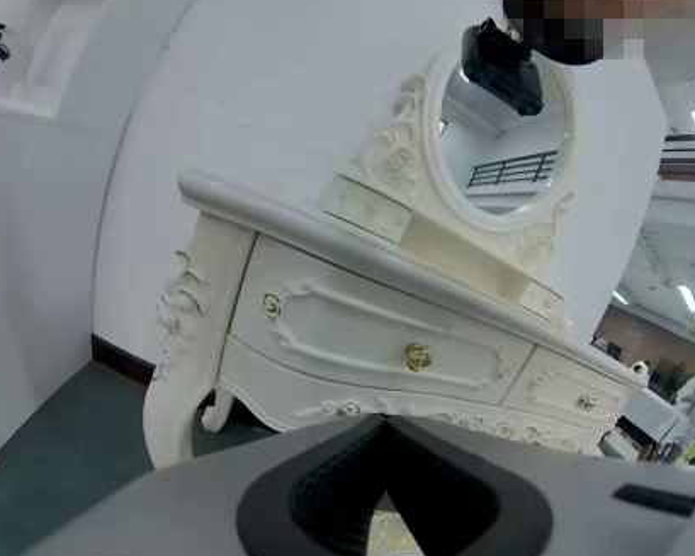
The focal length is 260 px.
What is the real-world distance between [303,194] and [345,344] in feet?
1.576

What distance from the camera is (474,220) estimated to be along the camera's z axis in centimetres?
62.9

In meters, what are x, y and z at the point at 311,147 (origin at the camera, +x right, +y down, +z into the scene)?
(-0.093, -0.323, 0.608)

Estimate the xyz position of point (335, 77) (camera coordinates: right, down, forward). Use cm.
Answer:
(-4.3, -50.3, 56.4)

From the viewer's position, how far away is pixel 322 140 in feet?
1.983

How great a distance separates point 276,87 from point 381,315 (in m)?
0.640

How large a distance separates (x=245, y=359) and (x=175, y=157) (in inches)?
24.16

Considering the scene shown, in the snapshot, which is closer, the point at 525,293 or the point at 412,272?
the point at 412,272

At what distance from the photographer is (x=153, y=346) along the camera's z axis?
0.723 meters

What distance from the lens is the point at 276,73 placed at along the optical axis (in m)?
0.557

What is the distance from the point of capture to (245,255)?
0.253m

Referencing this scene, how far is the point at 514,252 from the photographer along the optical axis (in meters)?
0.667

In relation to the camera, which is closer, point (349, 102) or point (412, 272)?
point (412, 272)

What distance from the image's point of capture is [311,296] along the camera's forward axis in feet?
0.790

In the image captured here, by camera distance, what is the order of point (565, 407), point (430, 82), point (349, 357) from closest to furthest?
point (349, 357) → point (565, 407) → point (430, 82)

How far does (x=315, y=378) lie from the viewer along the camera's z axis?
266mm

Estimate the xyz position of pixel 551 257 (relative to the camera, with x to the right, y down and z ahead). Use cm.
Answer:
(64.9, -7.4, 67.2)

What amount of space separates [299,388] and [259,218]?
180 millimetres

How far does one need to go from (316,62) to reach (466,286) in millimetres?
663

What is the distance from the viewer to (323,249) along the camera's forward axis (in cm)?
22.7

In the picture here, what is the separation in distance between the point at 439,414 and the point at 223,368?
0.949ft

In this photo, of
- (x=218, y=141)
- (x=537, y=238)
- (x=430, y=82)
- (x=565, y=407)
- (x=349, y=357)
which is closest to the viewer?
(x=349, y=357)

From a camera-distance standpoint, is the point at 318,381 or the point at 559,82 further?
the point at 559,82
